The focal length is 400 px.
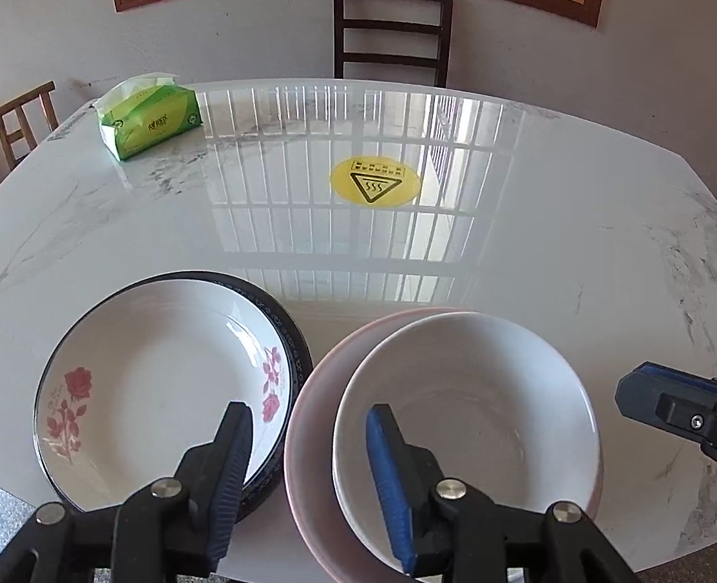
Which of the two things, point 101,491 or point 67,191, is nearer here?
point 101,491

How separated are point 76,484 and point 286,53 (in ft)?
3.957

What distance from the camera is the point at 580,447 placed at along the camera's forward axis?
5.91 inches

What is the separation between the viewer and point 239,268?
0.322 meters

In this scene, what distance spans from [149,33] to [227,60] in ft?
0.939

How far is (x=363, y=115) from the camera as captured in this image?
0.522m

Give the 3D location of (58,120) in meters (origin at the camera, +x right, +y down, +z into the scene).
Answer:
(-1.130, -0.691, 1.096)

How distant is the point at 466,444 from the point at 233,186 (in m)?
0.346

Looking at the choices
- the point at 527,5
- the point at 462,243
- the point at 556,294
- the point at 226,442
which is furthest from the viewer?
the point at 527,5

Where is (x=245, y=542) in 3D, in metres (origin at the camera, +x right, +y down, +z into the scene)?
(-0.061, 0.145, 0.188)

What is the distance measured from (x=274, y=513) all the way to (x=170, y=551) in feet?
0.547

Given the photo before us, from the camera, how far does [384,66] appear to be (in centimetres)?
106.4

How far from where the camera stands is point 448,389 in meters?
0.186

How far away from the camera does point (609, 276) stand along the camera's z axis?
0.345 metres

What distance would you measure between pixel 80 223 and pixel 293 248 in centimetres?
25.7

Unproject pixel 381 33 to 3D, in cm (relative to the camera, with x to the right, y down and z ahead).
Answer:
(9.2, -76.0, 98.7)

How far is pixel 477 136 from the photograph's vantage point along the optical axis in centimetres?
50.8

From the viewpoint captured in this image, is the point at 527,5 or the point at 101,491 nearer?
the point at 101,491

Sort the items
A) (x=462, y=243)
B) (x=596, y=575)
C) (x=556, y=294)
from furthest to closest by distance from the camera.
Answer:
(x=462, y=243), (x=556, y=294), (x=596, y=575)

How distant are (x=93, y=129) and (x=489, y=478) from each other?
718mm

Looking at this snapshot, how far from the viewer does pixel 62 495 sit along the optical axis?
6.02 inches

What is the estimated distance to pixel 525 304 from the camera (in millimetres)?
313

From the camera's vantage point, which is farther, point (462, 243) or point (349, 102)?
point (349, 102)
